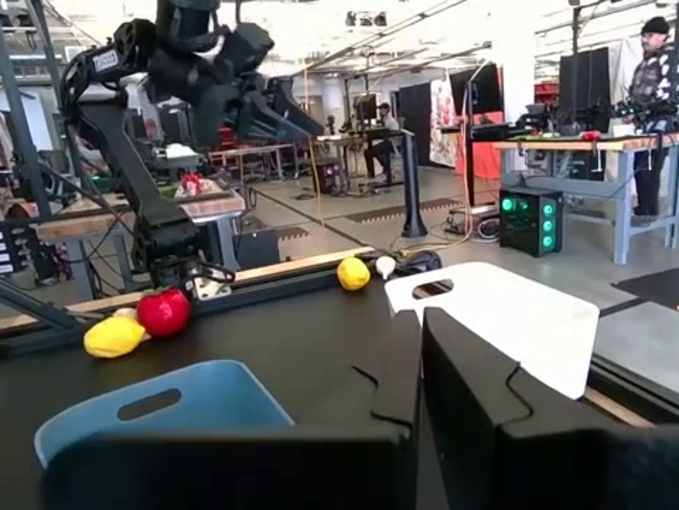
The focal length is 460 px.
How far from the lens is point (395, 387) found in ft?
0.200

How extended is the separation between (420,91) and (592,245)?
2.479m

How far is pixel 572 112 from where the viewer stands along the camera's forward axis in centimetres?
319.5

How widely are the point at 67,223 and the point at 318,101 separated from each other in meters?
3.771

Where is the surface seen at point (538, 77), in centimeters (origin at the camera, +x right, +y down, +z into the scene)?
(197.1, -176.1, 442.5)

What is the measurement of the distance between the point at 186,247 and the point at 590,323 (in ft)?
1.828

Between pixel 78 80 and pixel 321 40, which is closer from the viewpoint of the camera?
pixel 78 80

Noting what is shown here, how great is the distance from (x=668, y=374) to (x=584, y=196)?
5.894ft

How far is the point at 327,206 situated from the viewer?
5.066 metres

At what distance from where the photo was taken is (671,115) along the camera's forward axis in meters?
2.989

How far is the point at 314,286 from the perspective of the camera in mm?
783

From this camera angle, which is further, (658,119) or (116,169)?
(658,119)

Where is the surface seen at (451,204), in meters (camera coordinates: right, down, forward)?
(1.178, -0.524, 4.744)

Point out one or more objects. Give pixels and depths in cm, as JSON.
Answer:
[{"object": "blue-grey basket", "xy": [171, 411], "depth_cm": 39.5}, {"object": "person", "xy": [652, 71], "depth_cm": 327.1}]

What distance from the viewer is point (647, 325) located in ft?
7.414

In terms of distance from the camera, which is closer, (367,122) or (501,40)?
(501,40)

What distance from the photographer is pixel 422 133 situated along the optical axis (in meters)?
5.094

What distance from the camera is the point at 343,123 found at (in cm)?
521.9
